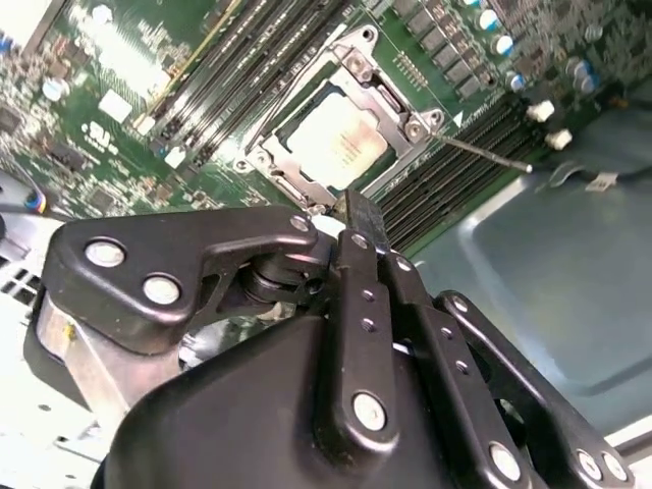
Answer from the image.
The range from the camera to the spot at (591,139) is 215 mm.
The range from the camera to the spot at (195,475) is 51 mm.
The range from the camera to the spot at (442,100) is 212 mm.
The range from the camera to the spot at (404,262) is 129 mm.
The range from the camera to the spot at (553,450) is 81 mm.
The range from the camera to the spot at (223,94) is 203 mm.
